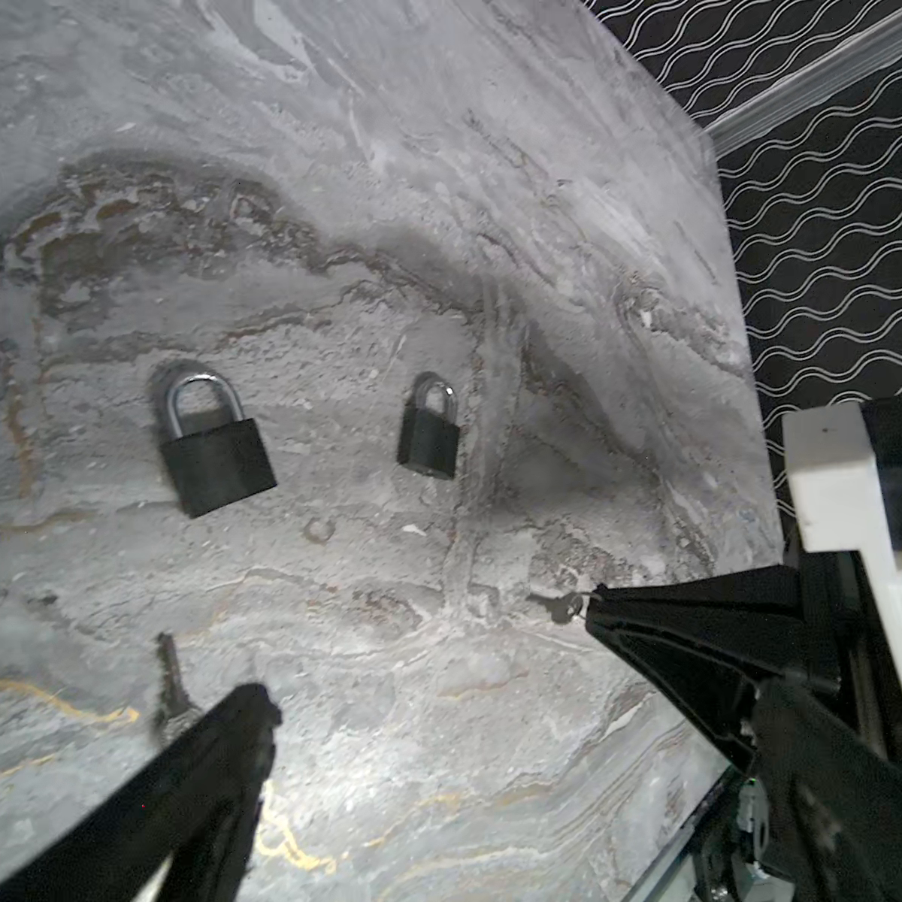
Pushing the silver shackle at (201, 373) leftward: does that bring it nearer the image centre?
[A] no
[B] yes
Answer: A
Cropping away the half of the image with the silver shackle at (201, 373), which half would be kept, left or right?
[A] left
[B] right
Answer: B
